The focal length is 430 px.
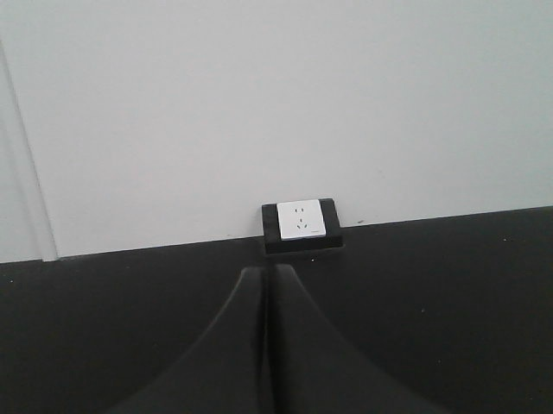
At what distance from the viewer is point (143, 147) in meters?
0.801

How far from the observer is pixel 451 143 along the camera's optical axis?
2.715 feet

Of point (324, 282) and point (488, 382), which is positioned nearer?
point (488, 382)

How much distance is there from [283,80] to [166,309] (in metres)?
0.442

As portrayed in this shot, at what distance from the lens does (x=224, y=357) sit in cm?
7.2

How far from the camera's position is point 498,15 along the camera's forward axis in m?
0.753

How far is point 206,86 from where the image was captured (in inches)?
30.34

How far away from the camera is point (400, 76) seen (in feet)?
2.559

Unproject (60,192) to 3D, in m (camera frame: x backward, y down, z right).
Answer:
(-0.820, 0.008, -0.395)

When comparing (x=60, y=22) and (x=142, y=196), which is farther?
(x=142, y=196)

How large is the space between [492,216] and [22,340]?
0.850 meters

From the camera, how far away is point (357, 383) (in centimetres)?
6.4

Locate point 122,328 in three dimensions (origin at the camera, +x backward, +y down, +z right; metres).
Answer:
(-0.608, 0.200, -0.204)

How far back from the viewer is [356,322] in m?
0.573

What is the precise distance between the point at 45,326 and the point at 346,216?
22.19 inches

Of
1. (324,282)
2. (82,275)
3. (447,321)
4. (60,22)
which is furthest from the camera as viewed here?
(82,275)

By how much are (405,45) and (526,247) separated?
408 millimetres

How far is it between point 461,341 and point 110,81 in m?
0.683

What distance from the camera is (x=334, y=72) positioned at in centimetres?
77.3

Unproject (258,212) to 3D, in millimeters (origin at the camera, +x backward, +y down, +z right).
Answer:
(-856, 48, -13)

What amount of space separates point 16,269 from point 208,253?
37.1 cm

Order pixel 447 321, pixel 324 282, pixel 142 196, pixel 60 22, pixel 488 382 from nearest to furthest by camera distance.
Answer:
pixel 488 382 → pixel 447 321 → pixel 324 282 → pixel 60 22 → pixel 142 196

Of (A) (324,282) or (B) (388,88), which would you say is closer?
(A) (324,282)
